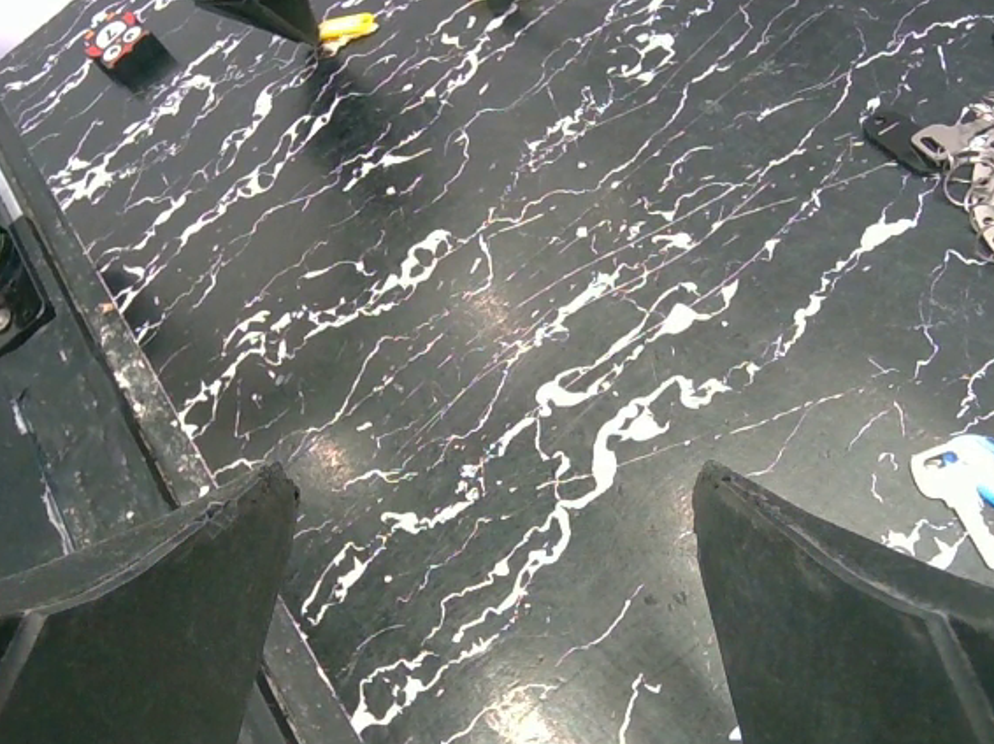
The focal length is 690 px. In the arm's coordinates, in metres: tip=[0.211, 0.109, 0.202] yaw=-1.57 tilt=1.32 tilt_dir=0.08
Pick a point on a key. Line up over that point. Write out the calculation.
Key: at (943, 478)
Spot straight below the gripper: (608, 602)
Offset right in the picture ≈ 0.148 m
Offset up in the picture ≈ 0.045 m
Picture right, in the arm's axes = (cos(yaw), sin(yaw)) = (cos(-1.57), sin(-1.57)) = (0.001, -1.000)
Picture up, in the arm's axes = (-sin(yaw), cos(yaw)) = (1.000, 0.001)
Move = offset right · picture right + offset up · picture up = 0.148 · (0.001, -1.000) + 0.045 · (1.000, 0.001) = (0.045, -0.148) m
Goal = tip + move = (0.211, 0.109) + (0.045, -0.148) = (0.256, -0.039) m
Distance to move = √(0.045² + (-0.148)²) = 0.155 m
Lined up already (within 0.02 m)? 0.155 ≥ 0.02, so no
